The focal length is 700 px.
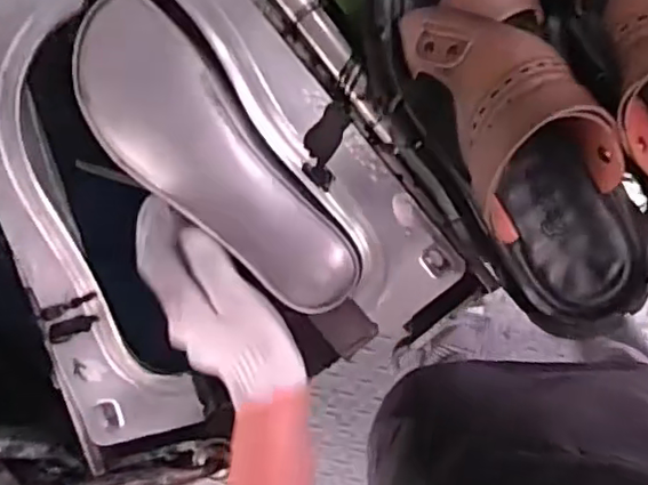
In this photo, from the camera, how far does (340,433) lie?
51.07 inches

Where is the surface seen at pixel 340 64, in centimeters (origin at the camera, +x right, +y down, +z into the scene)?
(1.2, -11.9, 46.9)

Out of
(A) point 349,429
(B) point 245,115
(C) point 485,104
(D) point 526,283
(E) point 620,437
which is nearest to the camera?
(C) point 485,104

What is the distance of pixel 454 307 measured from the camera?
501 millimetres

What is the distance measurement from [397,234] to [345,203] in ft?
0.14

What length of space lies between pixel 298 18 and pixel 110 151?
15.4 centimetres

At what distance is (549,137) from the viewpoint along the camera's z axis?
1.462 feet

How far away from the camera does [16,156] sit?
0.50 metres

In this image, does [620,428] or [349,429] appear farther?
[349,429]

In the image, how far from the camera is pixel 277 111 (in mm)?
481

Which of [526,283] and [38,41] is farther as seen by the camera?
[38,41]

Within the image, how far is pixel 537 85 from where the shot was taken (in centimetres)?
37.6

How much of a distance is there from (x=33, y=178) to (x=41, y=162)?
24 mm

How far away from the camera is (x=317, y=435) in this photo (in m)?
1.30

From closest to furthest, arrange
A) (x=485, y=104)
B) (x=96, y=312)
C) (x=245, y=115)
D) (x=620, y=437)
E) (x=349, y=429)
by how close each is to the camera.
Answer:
(x=485, y=104) < (x=245, y=115) < (x=96, y=312) < (x=620, y=437) < (x=349, y=429)

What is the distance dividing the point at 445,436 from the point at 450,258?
25.1cm

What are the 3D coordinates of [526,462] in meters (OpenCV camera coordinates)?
(0.154, 0.168, 0.518)

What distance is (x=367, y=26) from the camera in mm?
455

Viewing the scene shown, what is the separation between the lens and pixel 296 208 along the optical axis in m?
0.50

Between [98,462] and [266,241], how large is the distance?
0.22 m

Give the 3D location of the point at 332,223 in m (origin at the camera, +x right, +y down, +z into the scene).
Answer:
(0.007, -0.014, 0.494)

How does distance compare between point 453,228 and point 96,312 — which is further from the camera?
point 96,312

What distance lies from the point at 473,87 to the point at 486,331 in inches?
31.57
